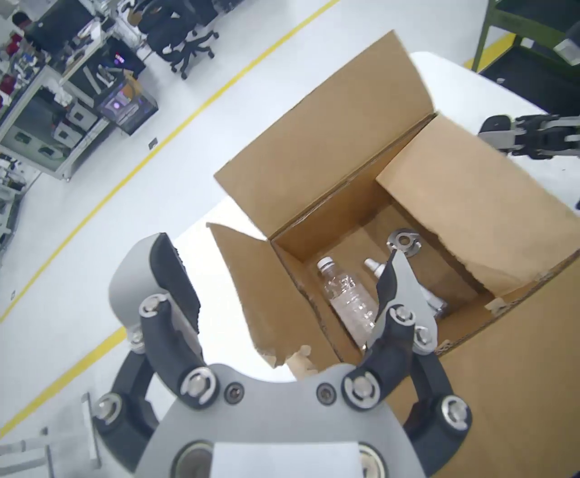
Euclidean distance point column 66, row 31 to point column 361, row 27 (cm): 302.0
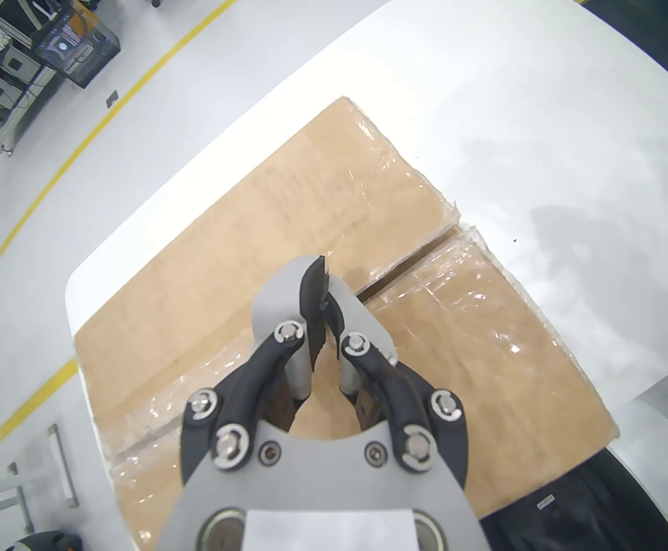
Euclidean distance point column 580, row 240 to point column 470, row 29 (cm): 32.2
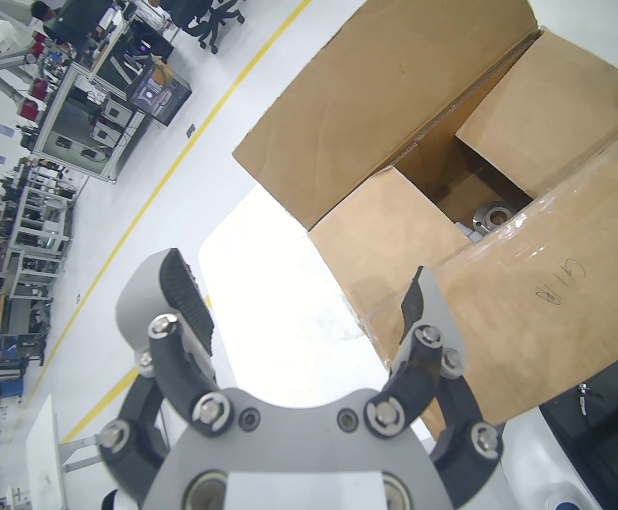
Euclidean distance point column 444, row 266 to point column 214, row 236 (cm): 58.1
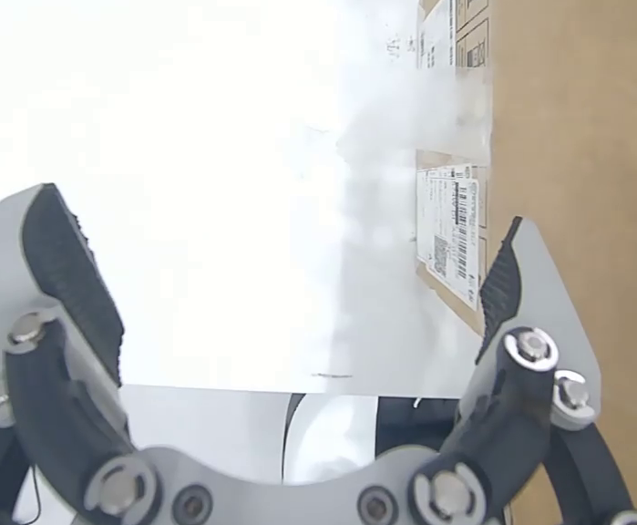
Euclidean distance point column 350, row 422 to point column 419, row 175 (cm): 48.7
